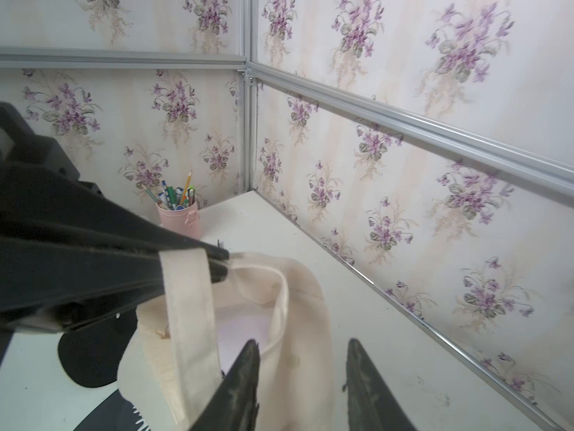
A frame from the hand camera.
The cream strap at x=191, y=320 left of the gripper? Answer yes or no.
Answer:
Yes.
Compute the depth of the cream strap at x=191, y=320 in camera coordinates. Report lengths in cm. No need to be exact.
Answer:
10
